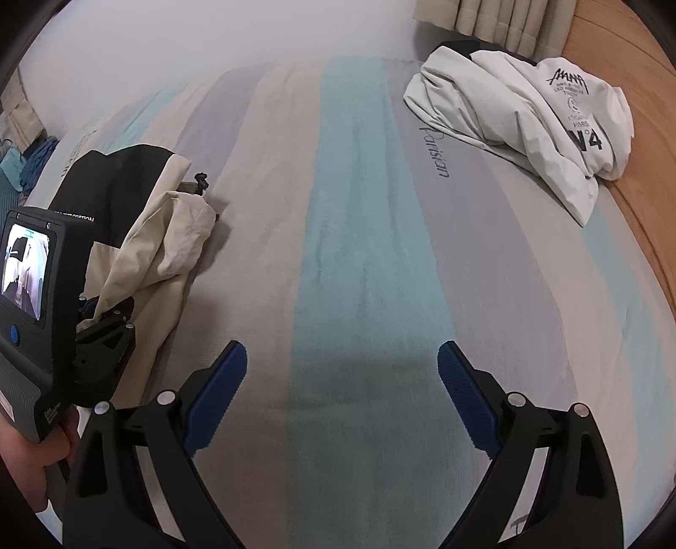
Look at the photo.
Query: I'm trying to tell which is farther from the camera, the spot at (546, 286) or the spot at (533, 237). Tell me briefly.
Result: I think the spot at (533, 237).
Query: whats closer to the camera the spot at (278, 460) or the spot at (253, 330)
Tell me briefly.
Result: It looks like the spot at (278, 460) is nearer.
Query: The spot at (253, 330) and the spot at (194, 86): distance? I need it in inches. Tell me briefly.
Result: Roughly 27.7 inches.
Query: Of the two, the spot at (238, 485) and the spot at (194, 86), which is closest to the camera? Tell me briefly.
Result: The spot at (238, 485) is closer to the camera.
Query: depth from camera for the spot at (393, 218)
I need it in inches. Tell me briefly.
Result: 11.3 inches from the camera.
Query: Work out how far the spot at (238, 485) is from the spot at (546, 286). I need it in inches. Tell me briefly.
Result: I get 14.6 inches.
